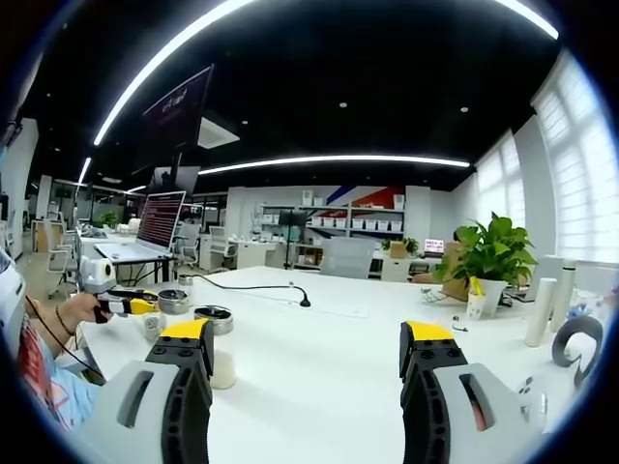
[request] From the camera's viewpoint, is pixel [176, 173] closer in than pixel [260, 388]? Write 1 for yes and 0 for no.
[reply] 0
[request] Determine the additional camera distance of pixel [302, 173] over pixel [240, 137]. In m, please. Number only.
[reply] 2.15
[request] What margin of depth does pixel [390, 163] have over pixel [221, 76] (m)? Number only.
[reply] 2.60
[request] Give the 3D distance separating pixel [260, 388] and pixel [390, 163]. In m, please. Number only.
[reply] 4.84
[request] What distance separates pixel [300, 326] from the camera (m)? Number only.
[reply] 0.48
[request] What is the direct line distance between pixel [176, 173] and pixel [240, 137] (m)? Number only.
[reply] 2.92
